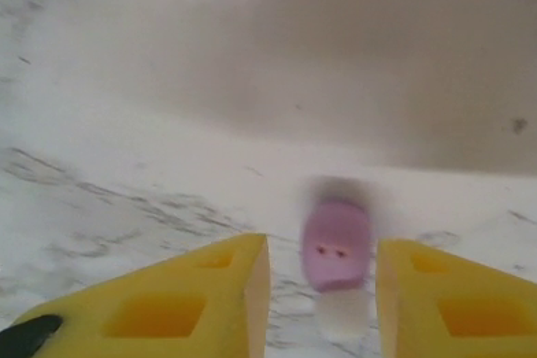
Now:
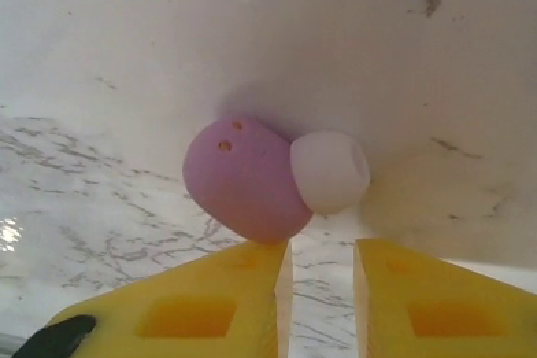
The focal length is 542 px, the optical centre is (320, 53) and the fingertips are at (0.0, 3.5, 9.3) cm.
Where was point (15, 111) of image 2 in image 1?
[167, 189]
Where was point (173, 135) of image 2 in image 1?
[293, 208]
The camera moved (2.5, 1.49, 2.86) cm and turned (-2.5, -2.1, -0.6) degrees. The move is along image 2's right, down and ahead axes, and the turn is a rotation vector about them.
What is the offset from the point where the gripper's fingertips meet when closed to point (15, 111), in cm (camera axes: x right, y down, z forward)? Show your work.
Same point in image 1: (167, 189)
Lens distortion: small
Without the rotation = (167, 189) rotated by (2.5, 2.1, 0.6) degrees = (188, 161)
Disparity in x = 188 − 15 = 173 px
Pixels from centre = 188 − 320 = -132 px
Depth = (focal length × move right − pixels from centre × move ahead) / disparity = (542 × 2.5 − (-132) × 2.86) / 173 = (1355 − (-377.52)) / 173 = 1732.52 / 173 = 10.0 cm
Right of the camera = (x − centre x) × depth / focal length = (15 − 320) × 10.0 / 542 = -5.6 cm
Down from the camera = (y − centre y) × depth / focal length = (111 − 53) × 10.0 / 542 = 1.1 cm
Offset = (right, down, depth) − fingertips = (-5.6, 1.1, 10.0) − (0.0, 3.5, 9.3) = (-5.6, -2.4, 0.7) cm
If I closed now, would that point be between the fingertips? no
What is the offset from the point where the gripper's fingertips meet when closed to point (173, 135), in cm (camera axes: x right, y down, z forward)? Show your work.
Same point in image 1: (293, 208)
Lens distortion: small
Without the rotation = (293, 208) rotated by (2.5, 2.1, 0.6) degrees = (312, 182)
Disparity in x = 312 − 173 = 139 px
Pixels from centre = 312 − 320 = -8 px
Depth = (focal length × move right − pixels from centre × move ahead) / disparity = (542 × 2.5 − (-8) × 2.86) / 139 = (1355 − (-22.88)) / 139 = 1377.88 / 139 = 9.9 cm
Right of the camera = (x − centre x) × depth / focal length = (173 − 320) × 9.9 / 542 = -2.7 cm
Down from the camera = (y − centre y) × depth / focal length = (135 − 53) × 9.9 / 542 = 1.5 cm
Offset = (right, down, depth) − fingertips = (-2.7, 1.5, 9.9) − (0.0, 3.5, 9.3) = (-2.7, -2.0, 0.6) cm
If I closed now, would that point be between the fingertips? maybe
